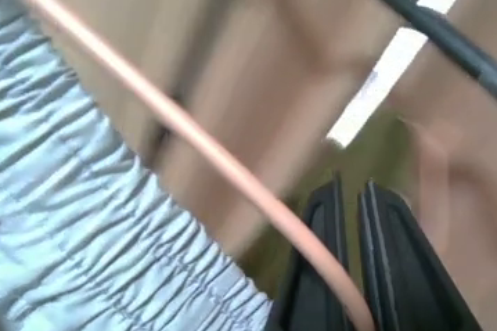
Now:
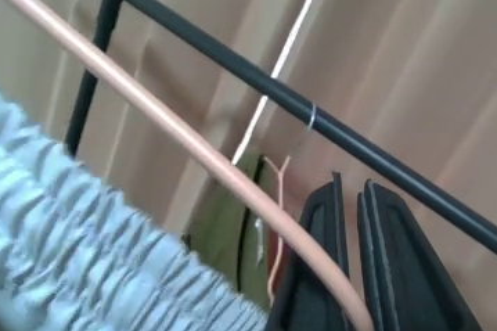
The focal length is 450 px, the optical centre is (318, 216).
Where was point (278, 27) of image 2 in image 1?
out of view
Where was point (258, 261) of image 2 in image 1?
hidden
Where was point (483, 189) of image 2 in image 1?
out of view
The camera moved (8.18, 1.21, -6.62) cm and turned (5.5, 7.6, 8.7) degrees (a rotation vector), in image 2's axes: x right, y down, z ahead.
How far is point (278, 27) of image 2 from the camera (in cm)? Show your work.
Same point in image 1: out of view, so can't triangulate
Depth by eye ≈ 57.3 cm
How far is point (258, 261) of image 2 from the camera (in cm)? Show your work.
Same point in image 1: hidden, so can't triangulate
Depth by eye ≈ 47.5 cm
